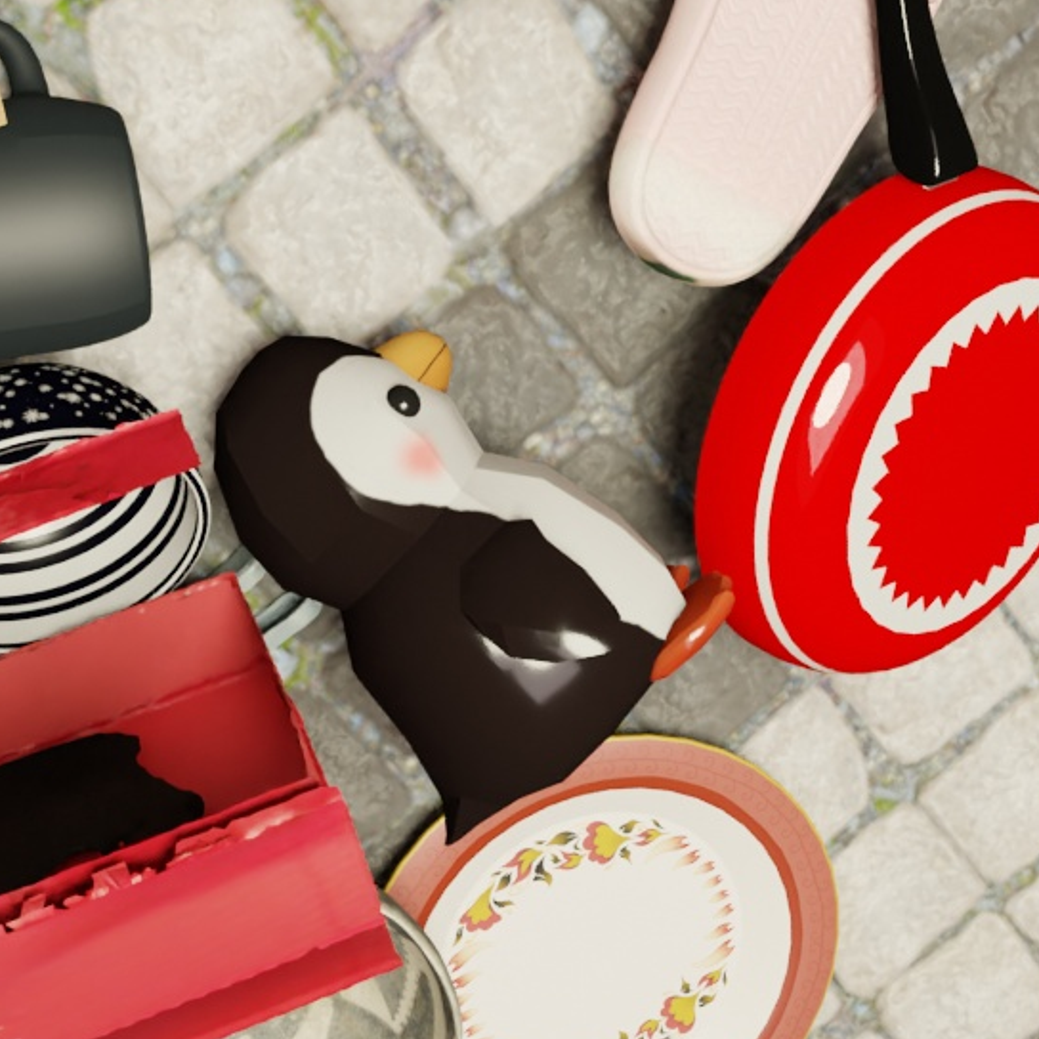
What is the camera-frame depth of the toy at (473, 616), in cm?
64.8
